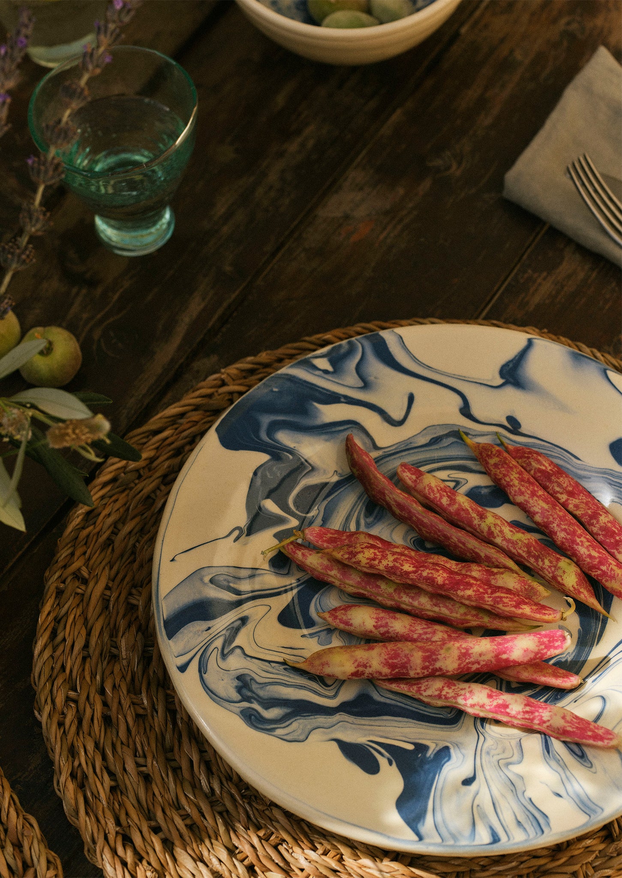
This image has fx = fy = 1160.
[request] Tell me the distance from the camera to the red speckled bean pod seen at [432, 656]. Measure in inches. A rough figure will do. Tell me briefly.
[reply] 21 inches or so.
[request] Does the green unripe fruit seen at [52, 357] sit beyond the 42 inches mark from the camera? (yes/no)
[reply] no
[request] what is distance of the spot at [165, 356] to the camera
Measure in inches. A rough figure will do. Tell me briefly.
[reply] Depth: 27 inches.
